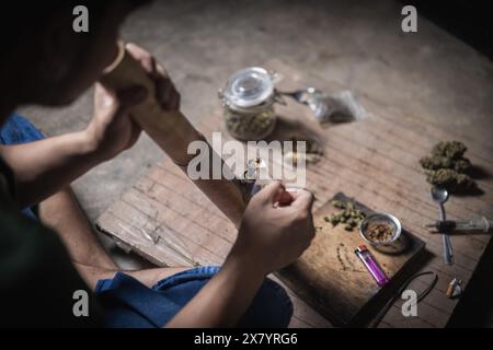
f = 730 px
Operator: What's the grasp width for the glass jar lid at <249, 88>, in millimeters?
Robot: 90
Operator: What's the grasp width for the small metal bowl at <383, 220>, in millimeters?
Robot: 67
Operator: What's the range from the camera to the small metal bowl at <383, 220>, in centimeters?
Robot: 118
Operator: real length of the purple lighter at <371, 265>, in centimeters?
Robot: 7
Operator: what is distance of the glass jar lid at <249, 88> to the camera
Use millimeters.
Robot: 1298
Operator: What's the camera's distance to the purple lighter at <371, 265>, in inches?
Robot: 45
